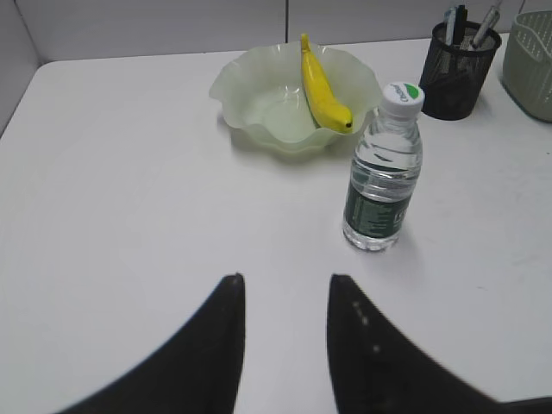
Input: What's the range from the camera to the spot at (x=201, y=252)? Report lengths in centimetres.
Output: ~42.9 cm.
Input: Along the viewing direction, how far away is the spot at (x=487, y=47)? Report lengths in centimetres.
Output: ~53.9 cm.
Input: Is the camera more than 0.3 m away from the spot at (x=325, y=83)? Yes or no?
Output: Yes.
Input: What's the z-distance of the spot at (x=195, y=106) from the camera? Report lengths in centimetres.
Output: ~59.8 cm.
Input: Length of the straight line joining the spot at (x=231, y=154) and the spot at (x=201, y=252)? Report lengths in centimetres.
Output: ~14.7 cm.
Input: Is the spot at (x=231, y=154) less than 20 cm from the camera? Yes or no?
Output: No.
